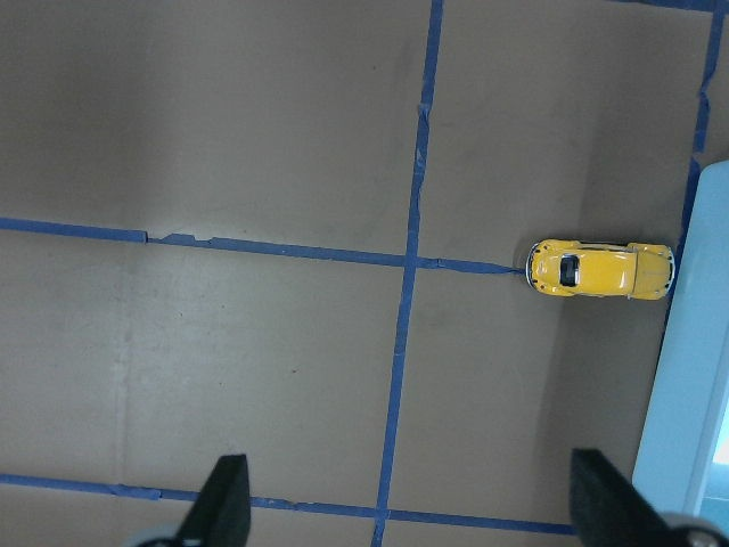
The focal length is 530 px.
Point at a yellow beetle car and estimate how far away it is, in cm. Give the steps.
Position in the image: (563, 268)
Edges: (526, 266), (673, 272)
Size in the image = sqrt((673 - 526)**2 + (272 - 266)**2) = 147 px
Real size ~ 12.2 cm
Depth = focal length * real size / size in the image = 530 * 12.2 / 147 = 44.0 cm
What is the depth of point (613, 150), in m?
0.457
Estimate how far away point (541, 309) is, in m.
0.476
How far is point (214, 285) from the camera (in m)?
0.470
